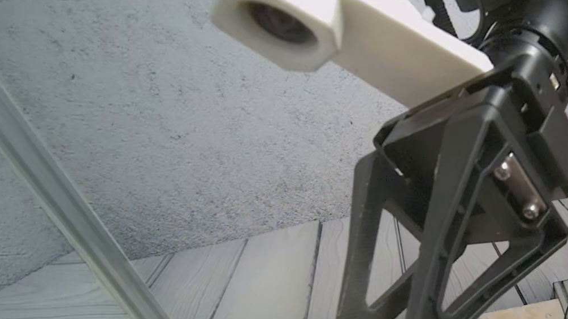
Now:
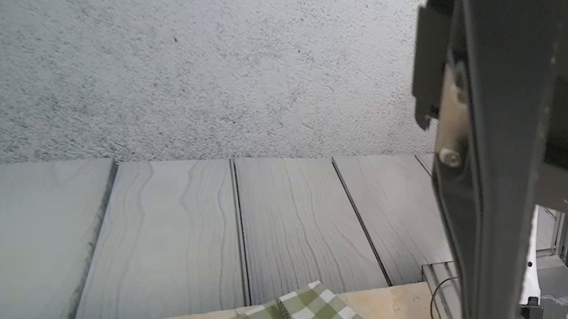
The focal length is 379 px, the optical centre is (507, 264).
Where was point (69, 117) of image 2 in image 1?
[293, 195]
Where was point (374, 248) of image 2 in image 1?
hidden
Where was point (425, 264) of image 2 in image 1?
[556, 281]
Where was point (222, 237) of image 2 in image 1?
[390, 272]
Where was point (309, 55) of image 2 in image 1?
hidden
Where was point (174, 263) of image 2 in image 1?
hidden
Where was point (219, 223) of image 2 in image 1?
[387, 261]
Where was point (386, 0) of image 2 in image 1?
hidden
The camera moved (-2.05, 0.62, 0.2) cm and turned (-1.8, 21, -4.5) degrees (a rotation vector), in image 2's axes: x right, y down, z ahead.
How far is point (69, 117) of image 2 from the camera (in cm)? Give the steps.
Same point in image 1: (293, 195)
Lens distortion: small, but non-square pixels can throw off triangulation
Depth by eye: about 45.6 cm
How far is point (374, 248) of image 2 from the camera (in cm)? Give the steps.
Same point in image 1: hidden, so can't triangulate
Depth by eye: about 68.5 cm
